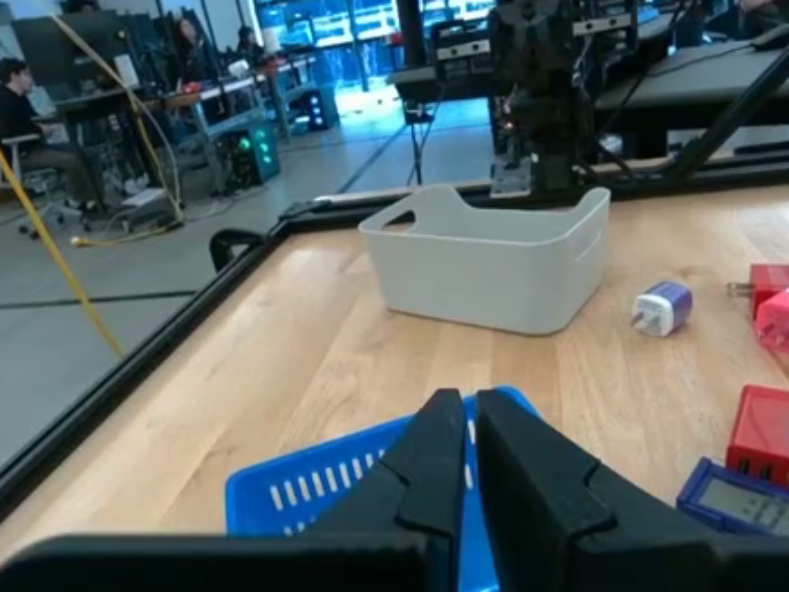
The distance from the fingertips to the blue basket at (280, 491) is 21.2 cm.
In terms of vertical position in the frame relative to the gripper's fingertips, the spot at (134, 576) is further down.
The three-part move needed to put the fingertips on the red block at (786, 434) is 17.8 cm right, 10.4 cm down and 15.6 cm forward.
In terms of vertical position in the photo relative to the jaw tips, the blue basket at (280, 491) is further down.
